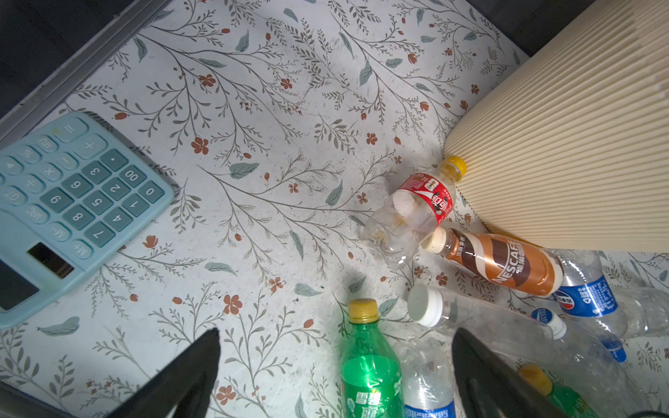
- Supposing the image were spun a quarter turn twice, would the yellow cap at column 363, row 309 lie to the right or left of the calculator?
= left
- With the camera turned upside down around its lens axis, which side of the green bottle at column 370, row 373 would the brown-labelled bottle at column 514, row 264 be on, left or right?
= left
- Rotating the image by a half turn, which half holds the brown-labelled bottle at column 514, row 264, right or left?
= left
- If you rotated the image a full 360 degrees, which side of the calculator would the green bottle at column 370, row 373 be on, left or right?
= right
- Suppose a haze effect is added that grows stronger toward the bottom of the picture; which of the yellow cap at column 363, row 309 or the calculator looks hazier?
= the yellow cap
